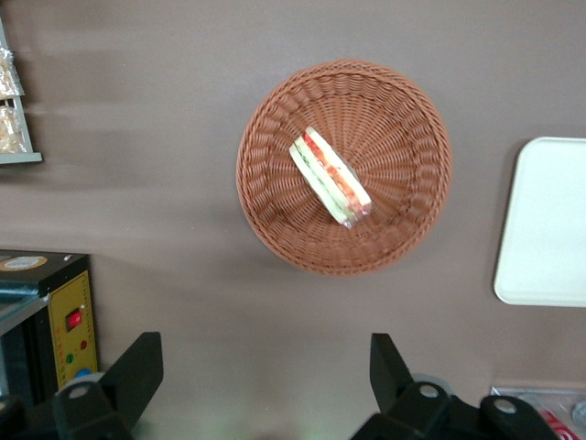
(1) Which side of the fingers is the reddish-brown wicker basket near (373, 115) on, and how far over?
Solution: It comes to 12.5 cm to the right.
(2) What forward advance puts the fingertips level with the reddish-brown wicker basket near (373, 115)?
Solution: Still 37.2 cm.
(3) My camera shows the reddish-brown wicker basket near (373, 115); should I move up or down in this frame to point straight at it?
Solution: Up, as the camera sees it.
